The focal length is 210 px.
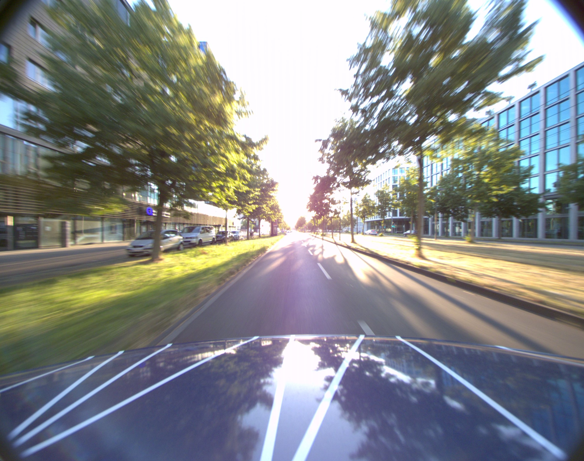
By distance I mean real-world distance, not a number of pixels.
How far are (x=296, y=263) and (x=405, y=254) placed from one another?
6705 mm

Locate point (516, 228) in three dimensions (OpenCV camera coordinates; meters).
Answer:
(40.16, -0.83, 36.87)

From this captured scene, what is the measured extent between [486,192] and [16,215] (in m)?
35.5

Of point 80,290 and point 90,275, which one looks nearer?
point 80,290

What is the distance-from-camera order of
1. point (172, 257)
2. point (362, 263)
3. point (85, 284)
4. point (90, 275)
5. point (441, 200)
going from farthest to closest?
point (441, 200) → point (172, 257) → point (362, 263) → point (90, 275) → point (85, 284)

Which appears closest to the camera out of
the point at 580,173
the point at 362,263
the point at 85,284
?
the point at 85,284

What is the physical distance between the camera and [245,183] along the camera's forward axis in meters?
9.25

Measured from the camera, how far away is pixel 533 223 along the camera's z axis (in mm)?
35811

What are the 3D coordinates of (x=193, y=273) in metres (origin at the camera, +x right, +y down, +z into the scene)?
(-3.67, 1.51, 7.57)

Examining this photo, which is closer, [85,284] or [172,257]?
[85,284]

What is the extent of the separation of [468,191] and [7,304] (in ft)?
93.7

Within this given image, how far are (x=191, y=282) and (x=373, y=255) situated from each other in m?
8.76

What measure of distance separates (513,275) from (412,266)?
2.81 meters

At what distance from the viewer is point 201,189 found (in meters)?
10.1

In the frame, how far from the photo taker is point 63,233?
1696 centimetres

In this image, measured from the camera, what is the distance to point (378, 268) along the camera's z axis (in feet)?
27.3

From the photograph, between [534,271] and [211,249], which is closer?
[534,271]

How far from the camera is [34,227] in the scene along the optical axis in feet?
50.7

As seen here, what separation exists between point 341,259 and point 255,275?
5.08 metres

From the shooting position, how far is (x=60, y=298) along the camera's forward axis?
4.93m

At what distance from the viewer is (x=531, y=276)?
6371 millimetres

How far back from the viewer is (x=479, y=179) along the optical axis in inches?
729

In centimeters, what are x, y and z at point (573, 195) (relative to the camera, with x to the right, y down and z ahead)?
(2691, -360, 1970)
